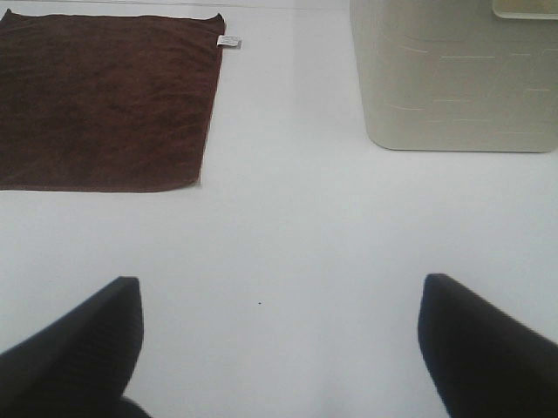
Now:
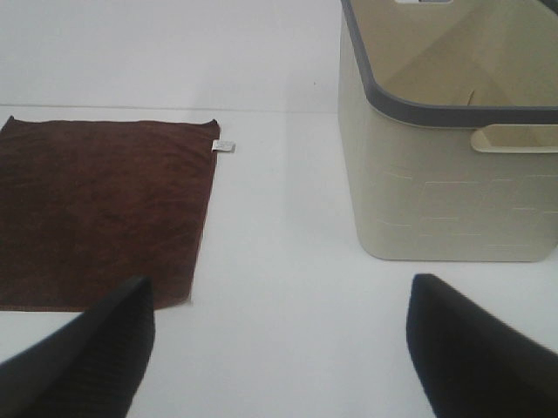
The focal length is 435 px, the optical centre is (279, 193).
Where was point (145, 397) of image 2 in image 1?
[158, 265]
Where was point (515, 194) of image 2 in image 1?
[531, 72]
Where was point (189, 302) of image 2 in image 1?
[198, 184]
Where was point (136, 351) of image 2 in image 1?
on the gripper
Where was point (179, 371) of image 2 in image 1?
[190, 244]
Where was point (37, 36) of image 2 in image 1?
out of view
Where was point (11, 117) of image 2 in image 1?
[8, 10]
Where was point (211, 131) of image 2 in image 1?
[216, 26]
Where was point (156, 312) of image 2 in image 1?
[166, 193]
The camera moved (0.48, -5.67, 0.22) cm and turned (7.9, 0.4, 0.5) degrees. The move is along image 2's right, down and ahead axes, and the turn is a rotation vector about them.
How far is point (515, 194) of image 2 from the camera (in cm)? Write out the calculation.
Same point in image 1: (531, 72)
Lens distortion: small
With the camera's turn undone = (531, 72) rotated by (-7.9, -0.4, -0.5) degrees = (519, 133)
Parallax in y = 133 - 194 = -61 px
Pixels from centre = 133 - 193 = -60 px
Depth = (focal length * move down - pixels from centre * move ahead) / parallax = (435 * (-5.67) - (-60) * 0.22) / (-61) = (-2466.45 - (-13.2)) / (-61) = -2453.25 / (-61) = 40.2 cm
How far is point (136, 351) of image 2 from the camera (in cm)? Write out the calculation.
Same point in image 1: it moves with the camera, so can't triangulate
Depth ≈ 10.6 cm
